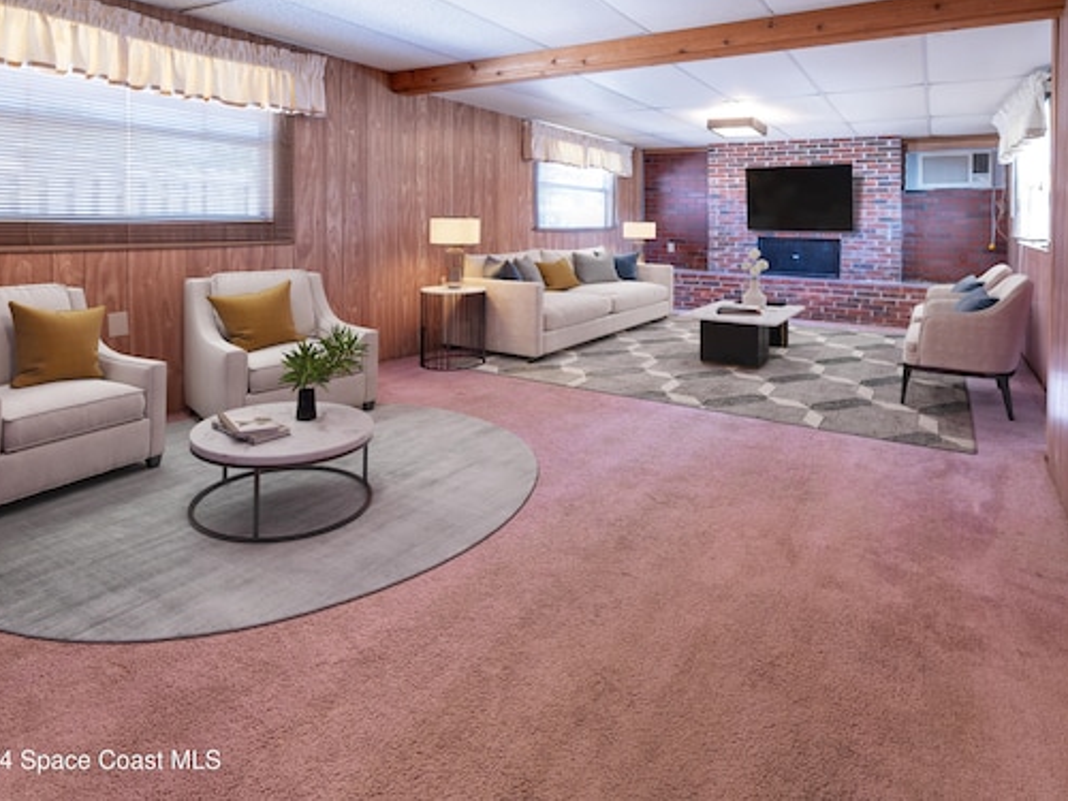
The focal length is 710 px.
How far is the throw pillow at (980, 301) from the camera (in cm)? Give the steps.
Edges: (957, 308), (997, 297)
Physical size ~ 26.5 cm
Size in pixels = sqrt((997 - 957)**2 + (308 - 297)**2) = 41 px
Depth = focal length * physical size / size in pixels = 710 * 26.5 / 41 = 458.9 cm
